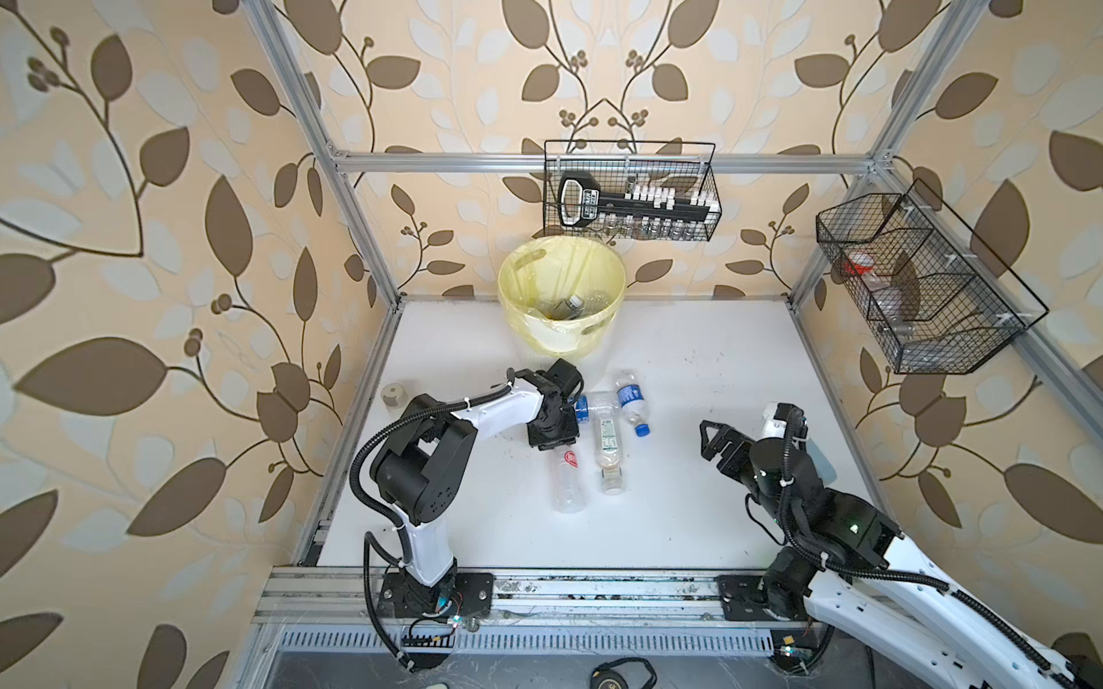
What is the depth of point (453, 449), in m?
0.485
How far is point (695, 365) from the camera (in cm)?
108.3
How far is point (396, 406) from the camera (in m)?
0.909
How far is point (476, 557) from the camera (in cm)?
85.8
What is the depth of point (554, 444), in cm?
83.2
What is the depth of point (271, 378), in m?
0.782
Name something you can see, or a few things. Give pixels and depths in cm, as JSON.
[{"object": "small bottle blue cap", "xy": [631, 399], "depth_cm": 95.5}]
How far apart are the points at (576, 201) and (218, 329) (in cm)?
65.5
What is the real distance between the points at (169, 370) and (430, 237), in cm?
64.2
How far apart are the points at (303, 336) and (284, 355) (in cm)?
6.5
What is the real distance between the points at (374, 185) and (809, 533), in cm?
108.0
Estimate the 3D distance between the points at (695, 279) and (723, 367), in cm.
27.6
